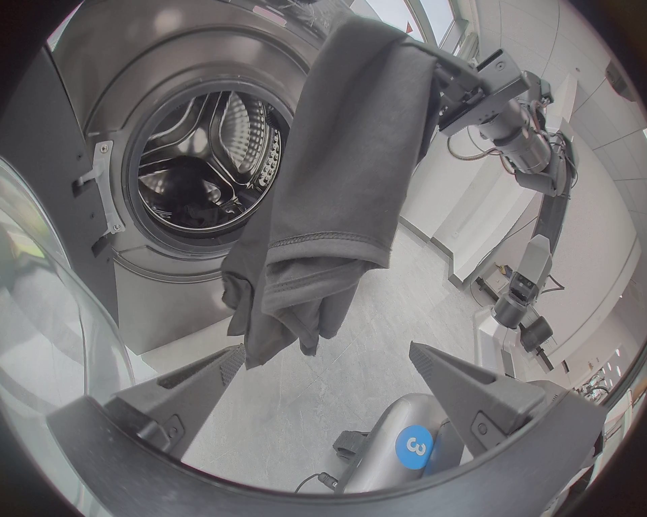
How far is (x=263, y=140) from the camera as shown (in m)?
0.52

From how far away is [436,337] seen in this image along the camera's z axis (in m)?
0.87

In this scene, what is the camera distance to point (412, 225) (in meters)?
2.33

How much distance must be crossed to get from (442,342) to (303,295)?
1.15 m

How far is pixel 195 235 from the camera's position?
0.32m

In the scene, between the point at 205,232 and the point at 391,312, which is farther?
the point at 391,312

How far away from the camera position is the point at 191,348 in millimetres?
404

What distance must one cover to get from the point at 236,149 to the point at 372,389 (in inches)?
37.08

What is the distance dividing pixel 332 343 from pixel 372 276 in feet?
1.86

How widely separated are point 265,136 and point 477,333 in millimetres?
1881

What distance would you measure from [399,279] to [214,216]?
117.8 centimetres

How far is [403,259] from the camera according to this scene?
1.48 m

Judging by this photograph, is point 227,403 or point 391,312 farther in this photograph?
point 391,312

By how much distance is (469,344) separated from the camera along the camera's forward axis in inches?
37.37

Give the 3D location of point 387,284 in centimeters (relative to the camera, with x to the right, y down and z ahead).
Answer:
(40.9, 16.9, 107.5)

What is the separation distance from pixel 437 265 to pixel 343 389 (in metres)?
1.87

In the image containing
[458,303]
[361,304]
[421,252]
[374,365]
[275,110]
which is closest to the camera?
[275,110]

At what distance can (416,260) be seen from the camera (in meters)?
1.61

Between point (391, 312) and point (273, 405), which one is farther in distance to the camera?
point (391, 312)

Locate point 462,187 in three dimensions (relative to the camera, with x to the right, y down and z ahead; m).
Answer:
(1.860, -0.949, 1.847)

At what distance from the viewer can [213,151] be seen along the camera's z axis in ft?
1.34

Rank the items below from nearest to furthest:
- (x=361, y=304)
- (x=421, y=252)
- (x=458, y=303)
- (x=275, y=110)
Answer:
(x=275, y=110) < (x=361, y=304) < (x=458, y=303) < (x=421, y=252)

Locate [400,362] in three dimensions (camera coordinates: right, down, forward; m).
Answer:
(0.338, 0.456, 0.661)
